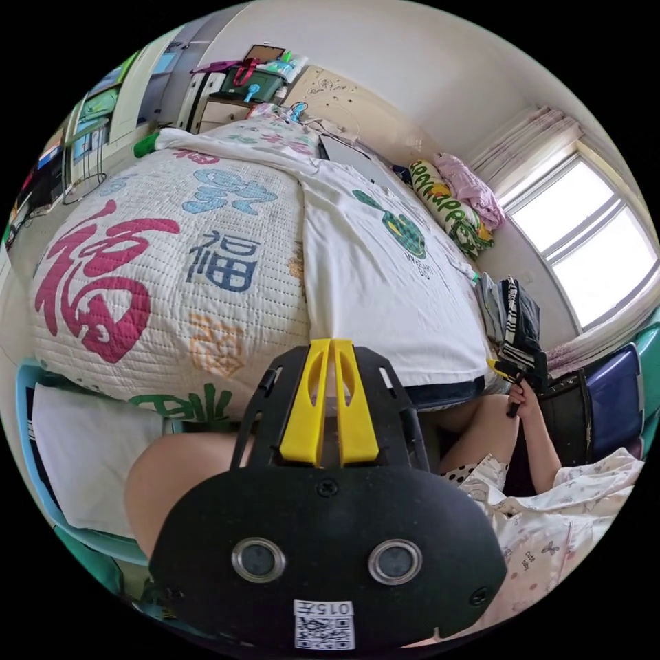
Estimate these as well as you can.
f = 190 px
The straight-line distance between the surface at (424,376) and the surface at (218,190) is 52.7 cm.
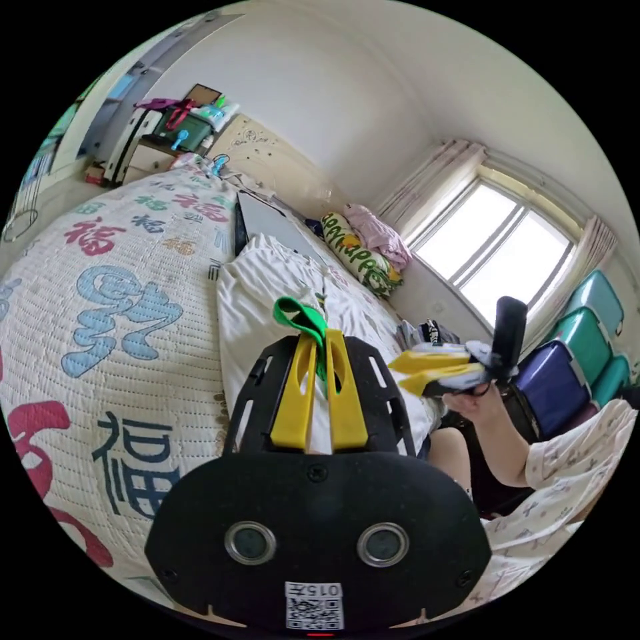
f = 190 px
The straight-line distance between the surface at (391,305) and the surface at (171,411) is 222.6 cm.
